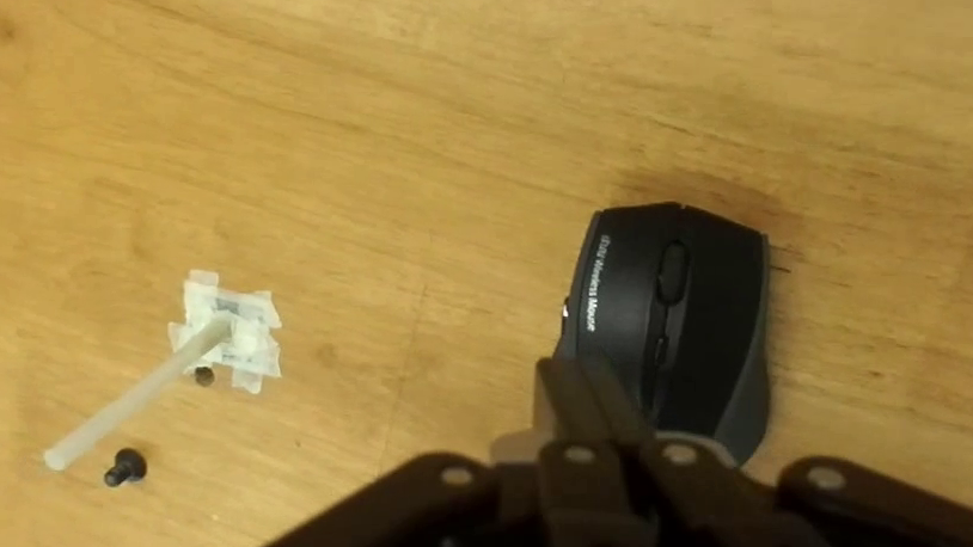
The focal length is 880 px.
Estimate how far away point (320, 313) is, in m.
0.337
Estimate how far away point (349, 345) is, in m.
0.337
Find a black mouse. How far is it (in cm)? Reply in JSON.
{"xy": [666, 303], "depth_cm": 26.3}
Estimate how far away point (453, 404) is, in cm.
33.2
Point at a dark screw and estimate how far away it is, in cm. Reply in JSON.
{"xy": [129, 467], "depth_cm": 38.0}
